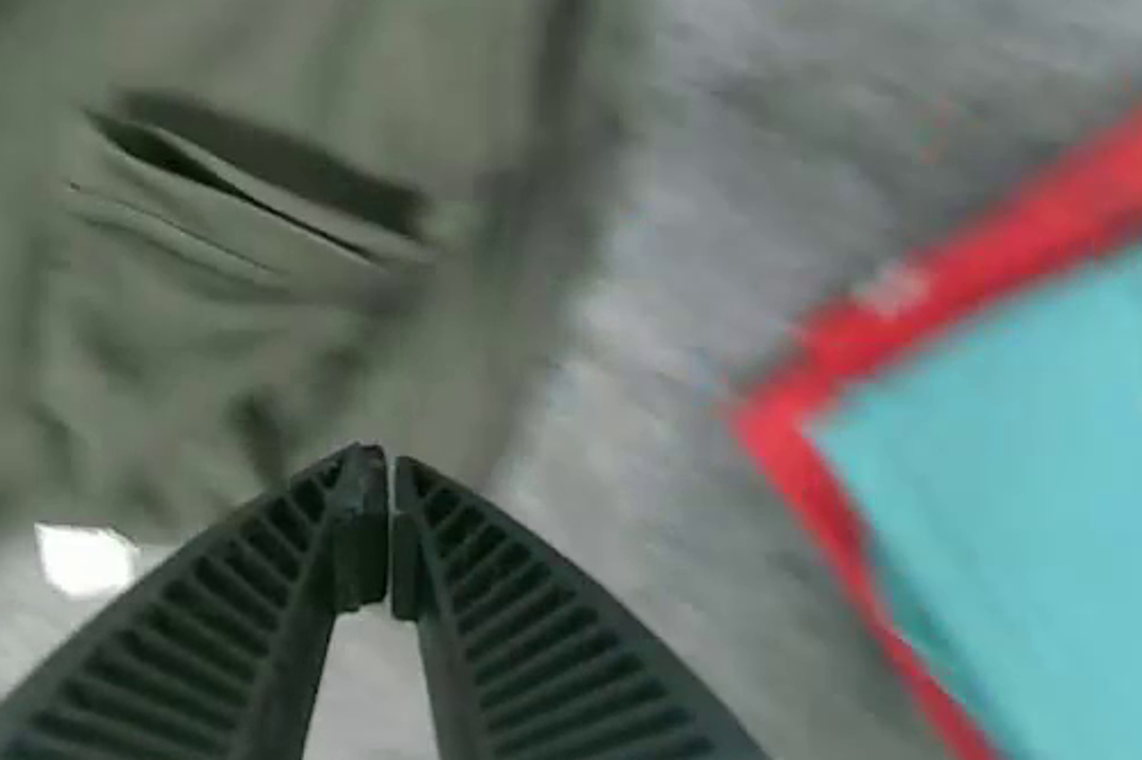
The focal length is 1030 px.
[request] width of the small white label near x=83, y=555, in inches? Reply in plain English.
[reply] The span of the small white label near x=83, y=555 from edge to edge is 0.8 inches.
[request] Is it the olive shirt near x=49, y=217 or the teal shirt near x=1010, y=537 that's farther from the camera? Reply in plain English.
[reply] From the camera's viewpoint, the farther of the olive shirt near x=49, y=217 and the teal shirt near x=1010, y=537 is the olive shirt.
